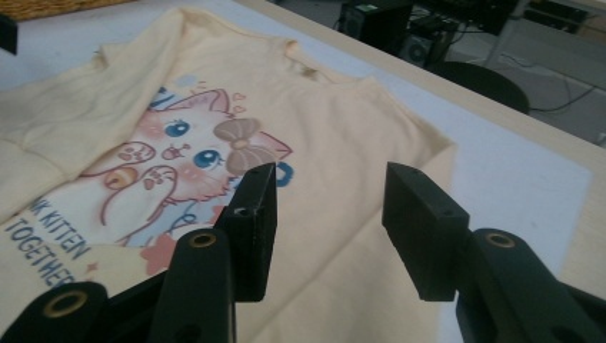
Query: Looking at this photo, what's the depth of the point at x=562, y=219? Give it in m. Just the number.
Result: 0.248
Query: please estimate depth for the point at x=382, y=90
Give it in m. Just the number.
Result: 0.344
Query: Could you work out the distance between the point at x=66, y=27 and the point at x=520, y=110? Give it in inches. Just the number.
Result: 38.3
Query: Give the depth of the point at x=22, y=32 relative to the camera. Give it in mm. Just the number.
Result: 391
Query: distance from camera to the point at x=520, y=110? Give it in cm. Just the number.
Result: 80.9
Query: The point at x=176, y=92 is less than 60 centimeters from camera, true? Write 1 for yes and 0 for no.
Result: 1
